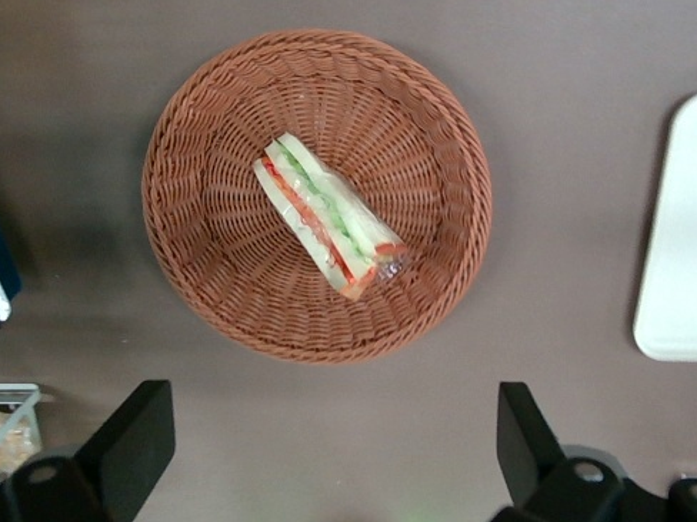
(1) Does reaching the basket located at x=193, y=147 mean moving the hand left or right?
A: right
B: left
Solution: B
(2) Approach-axis distance from fingertips to the basket located at x=193, y=147, please.
A: 21 cm
B: 33 cm
Solution: B
